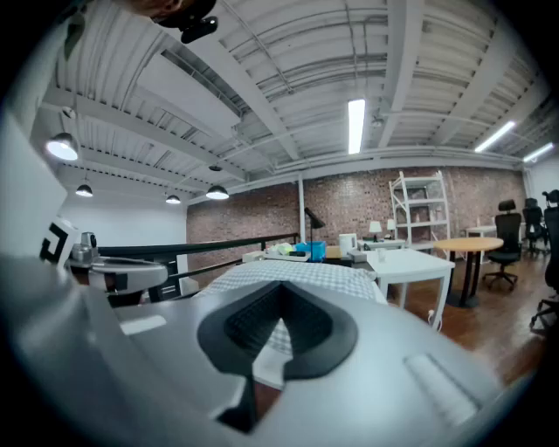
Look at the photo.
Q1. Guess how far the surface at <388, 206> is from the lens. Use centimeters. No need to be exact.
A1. 248

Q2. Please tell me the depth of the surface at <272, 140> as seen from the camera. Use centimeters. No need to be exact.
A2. 263

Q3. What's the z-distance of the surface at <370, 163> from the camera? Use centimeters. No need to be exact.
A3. 268

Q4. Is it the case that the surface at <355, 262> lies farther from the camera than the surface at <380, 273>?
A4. Yes

